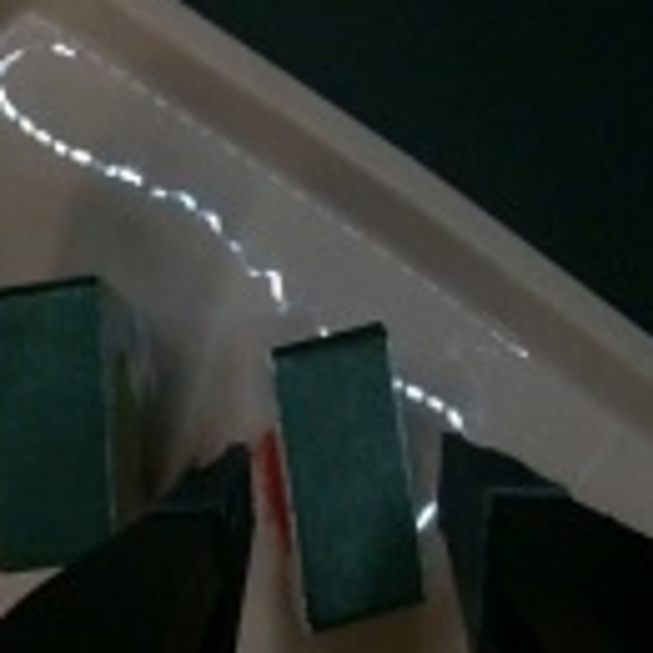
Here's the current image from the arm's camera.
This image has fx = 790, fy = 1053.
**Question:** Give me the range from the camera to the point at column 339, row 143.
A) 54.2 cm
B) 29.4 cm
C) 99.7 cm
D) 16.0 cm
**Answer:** D

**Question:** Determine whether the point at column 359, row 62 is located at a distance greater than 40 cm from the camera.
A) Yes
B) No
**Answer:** B

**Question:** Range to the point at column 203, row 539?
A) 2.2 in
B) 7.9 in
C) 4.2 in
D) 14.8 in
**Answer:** C

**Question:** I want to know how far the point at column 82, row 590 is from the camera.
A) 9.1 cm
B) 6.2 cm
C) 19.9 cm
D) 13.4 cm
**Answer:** A

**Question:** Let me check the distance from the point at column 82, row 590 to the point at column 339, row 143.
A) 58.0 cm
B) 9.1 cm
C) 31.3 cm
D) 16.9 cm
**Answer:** B

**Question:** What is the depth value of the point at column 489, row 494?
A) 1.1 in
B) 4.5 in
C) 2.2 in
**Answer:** B

